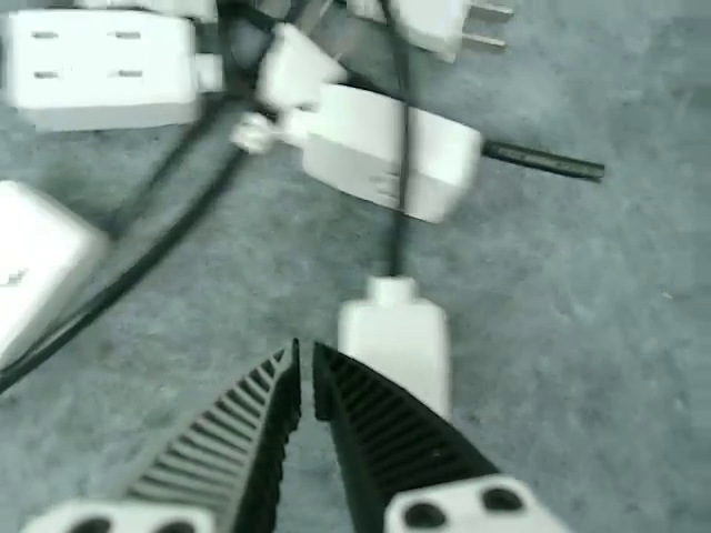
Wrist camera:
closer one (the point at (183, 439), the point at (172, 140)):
the point at (183, 439)
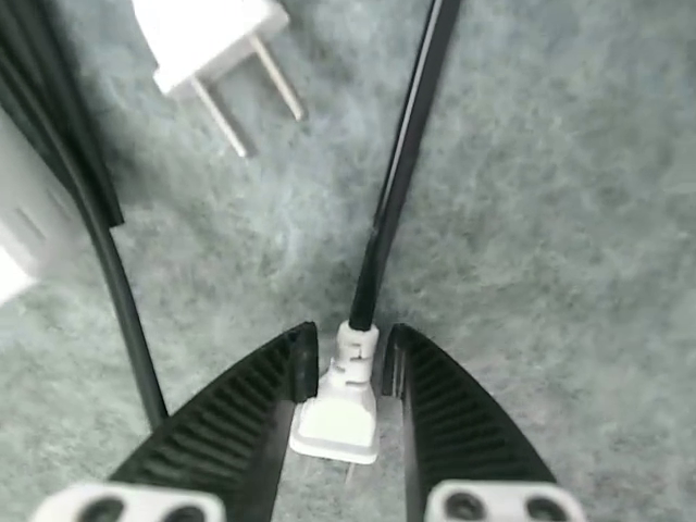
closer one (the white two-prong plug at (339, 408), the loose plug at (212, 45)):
the loose plug
